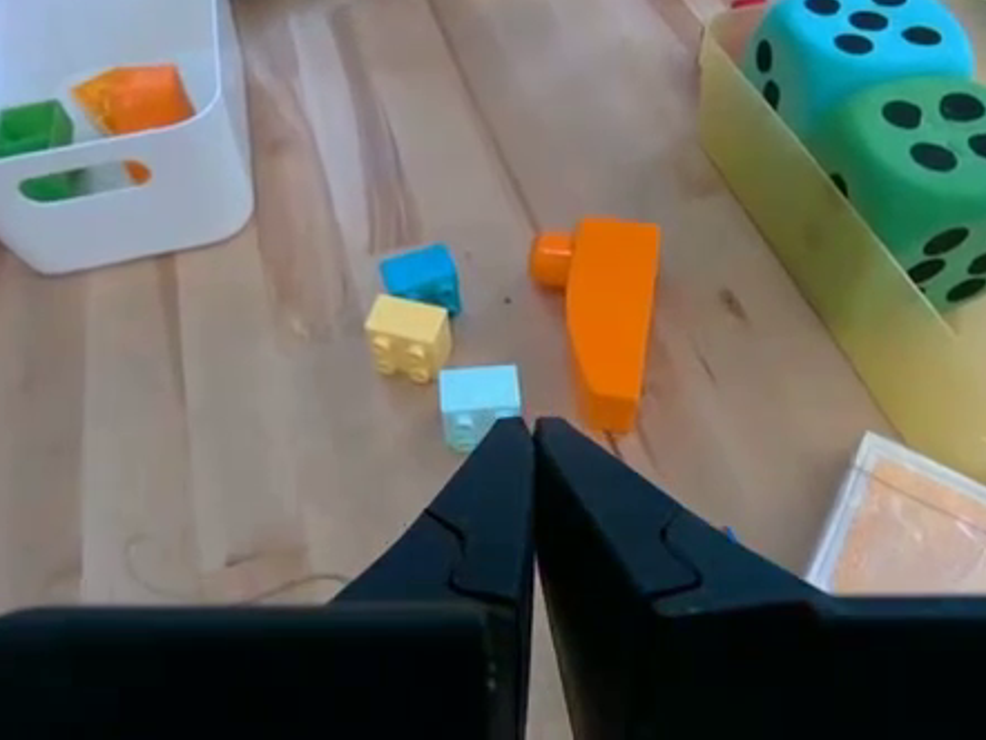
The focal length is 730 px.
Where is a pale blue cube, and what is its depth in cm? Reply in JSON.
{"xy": [478, 404], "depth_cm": 28.6}
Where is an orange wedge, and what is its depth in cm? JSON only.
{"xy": [607, 310], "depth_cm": 30.9}
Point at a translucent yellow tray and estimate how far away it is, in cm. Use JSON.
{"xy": [924, 362], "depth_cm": 27.5}
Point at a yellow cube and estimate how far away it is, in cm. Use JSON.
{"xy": [407, 337], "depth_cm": 30.7}
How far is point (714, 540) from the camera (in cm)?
6.9
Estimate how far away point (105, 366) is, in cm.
34.3
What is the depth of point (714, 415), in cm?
31.4
